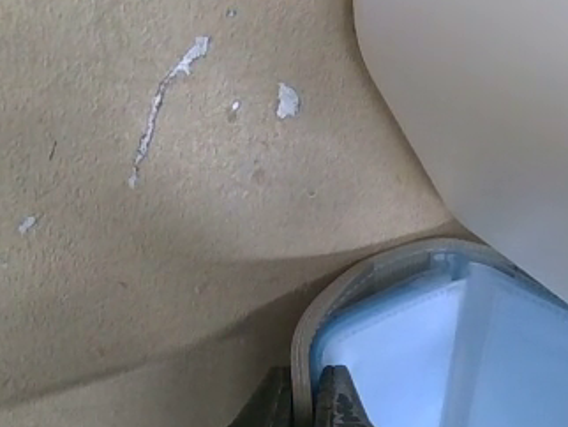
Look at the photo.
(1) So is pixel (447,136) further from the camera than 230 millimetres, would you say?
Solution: No
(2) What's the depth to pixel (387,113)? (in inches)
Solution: 6.0 inches
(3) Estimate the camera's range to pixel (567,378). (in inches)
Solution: 6.7 inches
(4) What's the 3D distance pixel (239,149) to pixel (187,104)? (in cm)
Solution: 1.4 centimetres
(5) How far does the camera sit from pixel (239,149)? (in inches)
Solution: 5.4 inches
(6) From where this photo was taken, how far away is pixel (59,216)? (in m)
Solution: 0.128 metres
